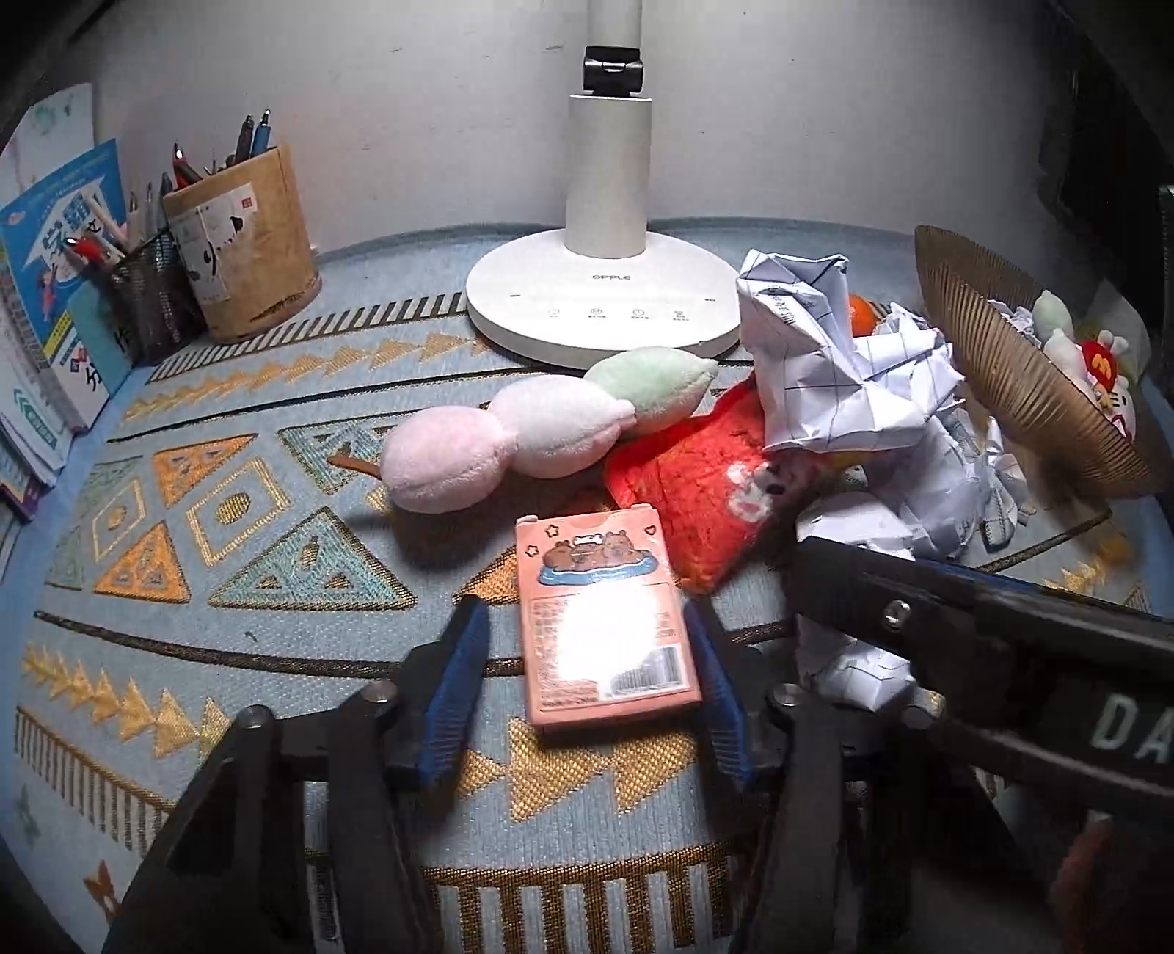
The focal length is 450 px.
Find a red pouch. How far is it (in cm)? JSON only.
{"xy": [698, 485], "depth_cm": 12.7}
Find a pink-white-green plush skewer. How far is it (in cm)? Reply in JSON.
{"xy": [544, 426], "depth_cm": 12.3}
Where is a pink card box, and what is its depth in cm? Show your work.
Position in the image: (606, 624)
Edges: (520, 626), (682, 608)
Size in the image = sqrt((682 - 520)**2 + (626 - 608)**2) = 163 px
Real size ~ 3.9 cm
Depth = focal length * real size / size in the image = 450 * 3.9 / 163 = 10.8 cm
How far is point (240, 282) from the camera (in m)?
0.196
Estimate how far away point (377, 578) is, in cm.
13.1
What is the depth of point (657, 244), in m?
0.252
